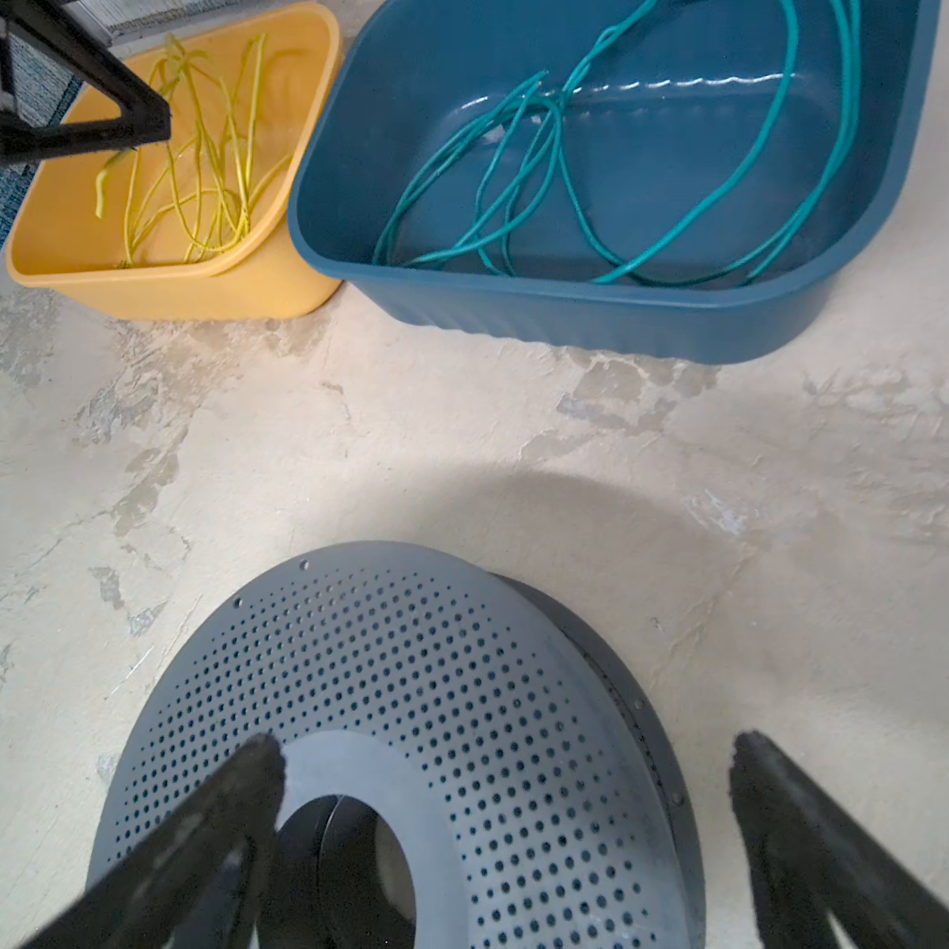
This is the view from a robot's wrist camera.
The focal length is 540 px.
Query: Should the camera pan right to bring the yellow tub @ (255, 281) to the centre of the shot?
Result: no
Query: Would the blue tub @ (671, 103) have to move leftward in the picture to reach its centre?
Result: yes
